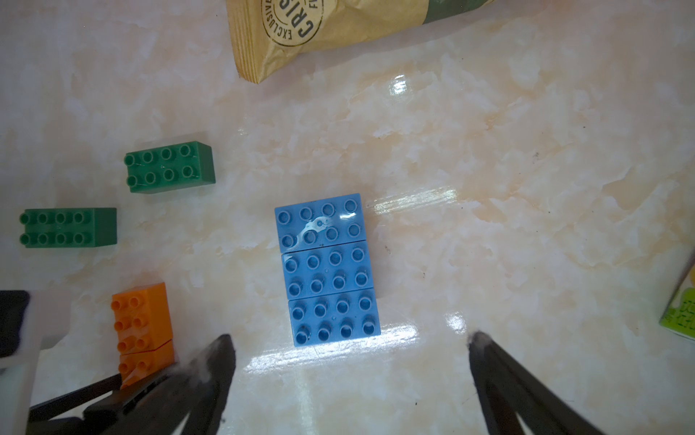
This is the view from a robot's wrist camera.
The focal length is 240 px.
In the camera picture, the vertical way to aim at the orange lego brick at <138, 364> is down.
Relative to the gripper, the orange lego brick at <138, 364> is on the left.
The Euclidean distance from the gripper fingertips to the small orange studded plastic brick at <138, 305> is 204 millimeters.
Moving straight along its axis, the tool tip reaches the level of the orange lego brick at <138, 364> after 63 millimeters.
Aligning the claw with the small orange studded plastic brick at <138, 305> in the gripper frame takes 174 millimeters left and 66 millimeters down.
